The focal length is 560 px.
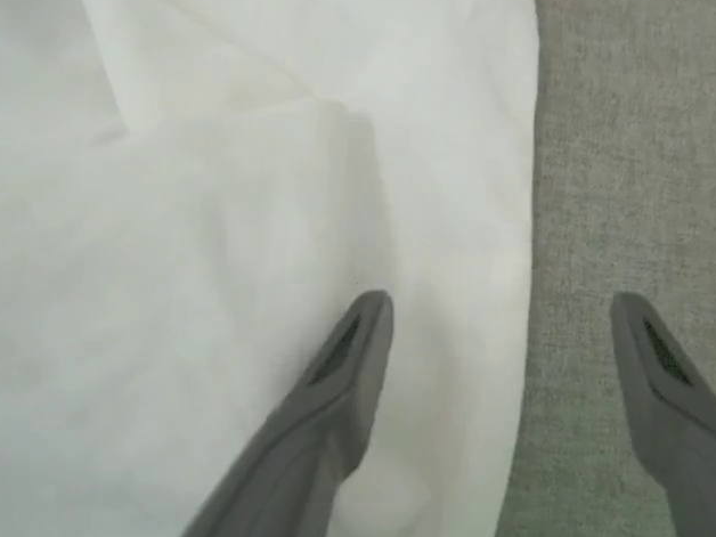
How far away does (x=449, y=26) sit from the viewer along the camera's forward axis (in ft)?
0.469

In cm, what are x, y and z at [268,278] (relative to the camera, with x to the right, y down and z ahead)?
(-1.7, 0.2, 12.3)

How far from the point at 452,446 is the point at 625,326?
0.048m

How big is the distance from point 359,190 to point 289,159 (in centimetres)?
1.6

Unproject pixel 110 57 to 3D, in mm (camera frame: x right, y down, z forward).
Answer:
(-53, -47, 141)

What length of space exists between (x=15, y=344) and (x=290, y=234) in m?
0.057

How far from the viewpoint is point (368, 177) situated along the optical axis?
0.135 metres

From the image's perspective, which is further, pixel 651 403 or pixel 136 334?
pixel 136 334

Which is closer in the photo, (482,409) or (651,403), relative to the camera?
(651,403)

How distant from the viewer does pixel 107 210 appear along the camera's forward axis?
5.24 inches

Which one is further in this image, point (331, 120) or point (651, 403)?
point (331, 120)

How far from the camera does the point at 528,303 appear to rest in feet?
0.410

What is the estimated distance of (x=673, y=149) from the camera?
0.440 feet

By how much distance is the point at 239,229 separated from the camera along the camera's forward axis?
127mm

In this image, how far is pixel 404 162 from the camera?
137 mm

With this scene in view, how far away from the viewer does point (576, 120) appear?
13.8cm

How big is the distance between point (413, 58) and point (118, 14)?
66 millimetres

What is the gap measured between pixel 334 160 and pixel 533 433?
0.247 ft

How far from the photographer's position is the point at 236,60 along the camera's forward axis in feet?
0.466

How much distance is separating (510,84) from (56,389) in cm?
12.0

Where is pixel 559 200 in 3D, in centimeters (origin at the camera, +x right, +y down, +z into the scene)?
(4.9, -1.7, 13.2)
